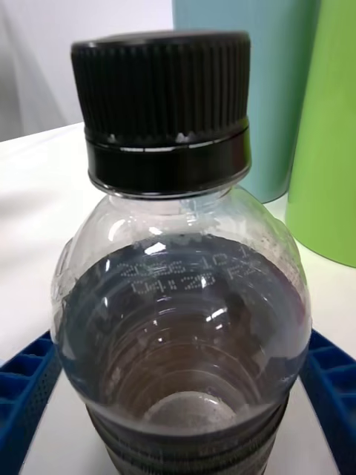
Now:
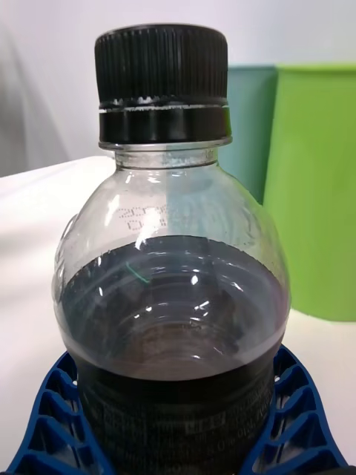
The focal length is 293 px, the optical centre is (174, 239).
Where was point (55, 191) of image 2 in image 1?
[55, 153]
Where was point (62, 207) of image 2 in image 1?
[65, 168]
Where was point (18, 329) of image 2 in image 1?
[25, 291]
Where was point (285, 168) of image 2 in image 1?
[334, 89]
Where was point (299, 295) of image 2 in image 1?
[342, 244]
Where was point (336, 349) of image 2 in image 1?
out of view
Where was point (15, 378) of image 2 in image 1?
[27, 342]
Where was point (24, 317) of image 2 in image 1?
[31, 278]
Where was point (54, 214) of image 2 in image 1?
[56, 175]
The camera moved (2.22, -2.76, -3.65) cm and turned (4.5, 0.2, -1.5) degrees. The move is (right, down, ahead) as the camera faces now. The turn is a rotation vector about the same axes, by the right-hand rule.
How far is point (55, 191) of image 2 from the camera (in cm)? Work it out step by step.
Same point in image 1: (55, 153)
Lens distortion: small
With the camera's turn undone = (55, 153) rotated by (-4.5, -0.2, 1.5) degrees = (58, 174)
Shift in y = 174 - 191 = -17 px
Pixels from centre = 174 - 239 = -65 px
Depth = (focal length * move down - pixels from centre * move ahead) / shift = (293 * (-2.76) - (-65) * (-3.65)) / (-17) = (-808.68 - 237.25) / (-17) = -1045.93 / (-17) = 61.5 cm
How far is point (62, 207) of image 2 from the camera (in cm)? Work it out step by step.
Same point in image 1: (65, 168)
Lens distortion: small
With the camera's turn undone = (65, 168) rotated by (-4.5, -0.2, 1.5) degrees = (67, 189)
Shift in y = 189 - 207 = -18 px
Pixels from centre = 189 - 239 = -50 px
Depth = (focal length * move down - pixels from centre * move ahead) / shift = (293 * (-2.76) - (-50) * (-3.65)) / (-18) = (-808.68 - 182.5) / (-18) = -991.18 / (-18) = 55.1 cm
